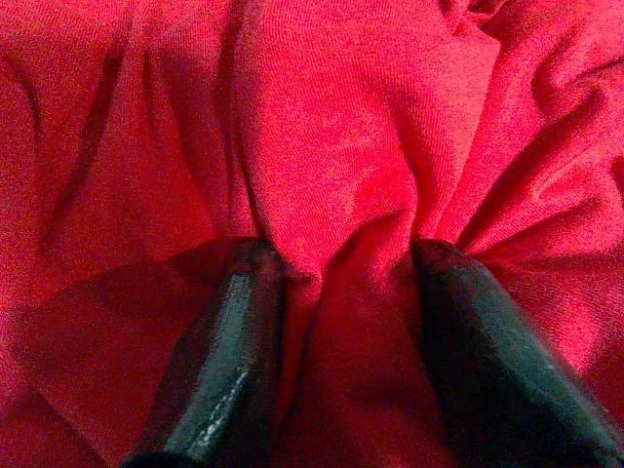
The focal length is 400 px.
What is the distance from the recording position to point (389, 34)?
78 millimetres

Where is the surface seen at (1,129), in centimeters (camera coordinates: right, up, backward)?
(-7.3, 2.3, -9.2)

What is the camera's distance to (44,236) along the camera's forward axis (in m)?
0.094

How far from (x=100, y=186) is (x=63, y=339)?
0.116 ft

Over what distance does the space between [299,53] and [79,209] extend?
64mm

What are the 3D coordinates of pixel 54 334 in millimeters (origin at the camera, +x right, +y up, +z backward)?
(-56, -23, -86)

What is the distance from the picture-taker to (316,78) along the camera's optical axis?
0.079 m

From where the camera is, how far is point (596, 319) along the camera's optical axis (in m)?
0.082

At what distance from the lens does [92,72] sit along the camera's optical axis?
0.097 meters

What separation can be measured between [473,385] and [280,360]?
0.037 m

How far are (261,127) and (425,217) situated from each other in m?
0.043

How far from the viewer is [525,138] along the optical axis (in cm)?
9.7

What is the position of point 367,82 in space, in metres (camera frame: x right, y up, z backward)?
(0.011, 0.030, -0.081)

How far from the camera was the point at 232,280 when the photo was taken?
0.073 metres

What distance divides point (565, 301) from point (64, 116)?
12.4 centimetres

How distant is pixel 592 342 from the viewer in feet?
0.267

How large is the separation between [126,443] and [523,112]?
0.368 feet

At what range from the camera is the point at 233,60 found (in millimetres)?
85
